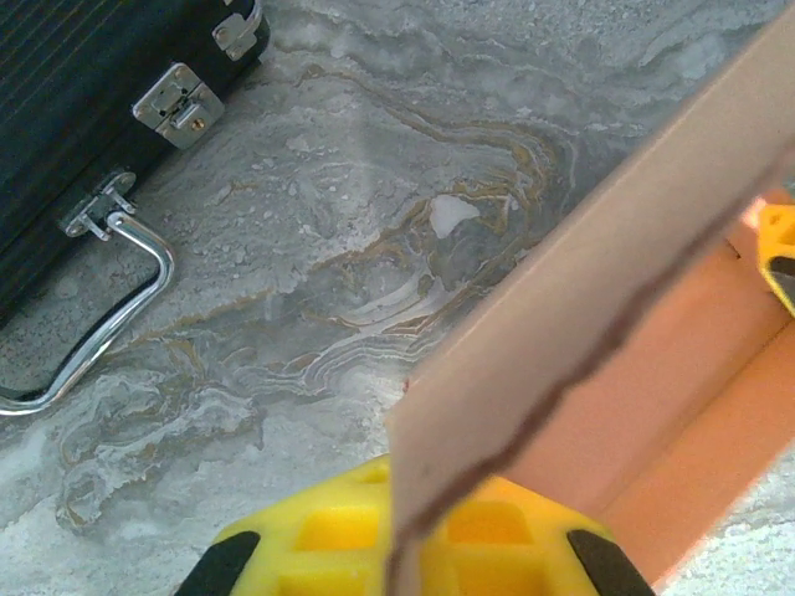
1. Does nudging the metal latch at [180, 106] on its right side, as the camera sees it, move it closer or farther, relative to the bent metal handle?
closer
2. If the arm adds an item to the right end of the row formed by the bent metal handle and the metal latch, which one does it go next to, the bent metal handle or the metal latch?
the metal latch
